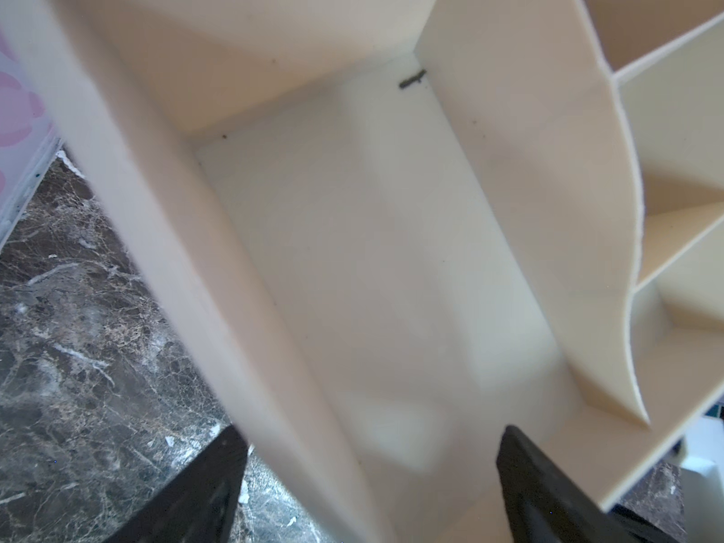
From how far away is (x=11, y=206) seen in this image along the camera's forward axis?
28.4 cm

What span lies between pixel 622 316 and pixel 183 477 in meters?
0.127

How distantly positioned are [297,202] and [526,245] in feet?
0.269

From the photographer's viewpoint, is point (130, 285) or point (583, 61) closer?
point (583, 61)

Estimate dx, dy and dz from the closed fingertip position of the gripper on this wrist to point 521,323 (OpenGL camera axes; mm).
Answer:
(56, 32, -15)

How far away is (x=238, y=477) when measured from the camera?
0.091m

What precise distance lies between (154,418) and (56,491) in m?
0.094

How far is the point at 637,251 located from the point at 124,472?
1.324 feet

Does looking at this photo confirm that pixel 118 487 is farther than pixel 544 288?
Yes

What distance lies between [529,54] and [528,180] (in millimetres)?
34

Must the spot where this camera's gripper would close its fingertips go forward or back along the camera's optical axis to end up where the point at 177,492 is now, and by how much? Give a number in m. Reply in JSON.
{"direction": "back", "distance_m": 0.026}

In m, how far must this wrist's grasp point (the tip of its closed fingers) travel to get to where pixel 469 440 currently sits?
0.035

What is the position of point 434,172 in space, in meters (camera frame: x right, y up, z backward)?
(0.027, 0.034, -0.111)

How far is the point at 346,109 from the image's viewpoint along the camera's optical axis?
0.350 feet

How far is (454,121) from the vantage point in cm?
11.4

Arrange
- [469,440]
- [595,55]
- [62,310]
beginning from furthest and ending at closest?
[62,310], [469,440], [595,55]

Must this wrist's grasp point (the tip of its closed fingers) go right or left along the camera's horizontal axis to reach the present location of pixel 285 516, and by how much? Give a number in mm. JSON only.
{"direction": "left", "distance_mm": 80}

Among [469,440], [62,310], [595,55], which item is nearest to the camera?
[595,55]

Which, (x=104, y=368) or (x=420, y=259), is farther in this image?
(x=104, y=368)

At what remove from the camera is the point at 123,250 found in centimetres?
29.7

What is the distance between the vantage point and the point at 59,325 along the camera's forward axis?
0.934 ft

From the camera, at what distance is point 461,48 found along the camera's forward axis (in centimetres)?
9.7

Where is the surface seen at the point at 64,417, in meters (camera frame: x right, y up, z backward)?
(-0.268, -0.124, -0.282)

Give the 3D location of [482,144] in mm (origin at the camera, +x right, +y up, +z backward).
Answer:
(43, 43, -108)

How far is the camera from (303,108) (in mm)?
104

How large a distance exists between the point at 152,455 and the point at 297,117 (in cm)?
33.5

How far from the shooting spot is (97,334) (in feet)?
0.951
